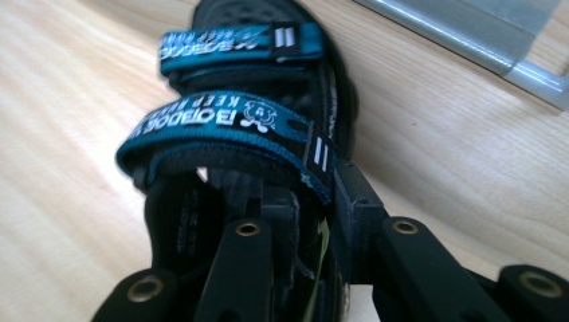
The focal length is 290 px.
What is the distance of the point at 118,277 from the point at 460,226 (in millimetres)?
197

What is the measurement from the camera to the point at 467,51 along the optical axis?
0.511ft

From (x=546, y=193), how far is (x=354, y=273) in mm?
140

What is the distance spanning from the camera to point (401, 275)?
0.179 ft

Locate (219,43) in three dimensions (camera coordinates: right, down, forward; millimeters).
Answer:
(-22, -40, 98)

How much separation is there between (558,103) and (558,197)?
0.157 feet

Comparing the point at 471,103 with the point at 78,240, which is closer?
the point at 471,103

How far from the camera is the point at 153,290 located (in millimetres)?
54

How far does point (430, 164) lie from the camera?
0.157m

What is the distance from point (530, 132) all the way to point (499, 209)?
0.044 meters

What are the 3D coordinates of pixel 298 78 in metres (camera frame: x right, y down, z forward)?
(0.005, -0.029, 0.104)

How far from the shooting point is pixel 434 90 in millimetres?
161

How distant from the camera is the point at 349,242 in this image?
0.235 feet

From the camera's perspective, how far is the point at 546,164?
0.149 meters

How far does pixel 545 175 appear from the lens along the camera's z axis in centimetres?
14.9

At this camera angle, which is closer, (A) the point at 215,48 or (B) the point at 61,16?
(A) the point at 215,48

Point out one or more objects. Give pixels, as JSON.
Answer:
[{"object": "sandal", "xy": [235, 128]}]
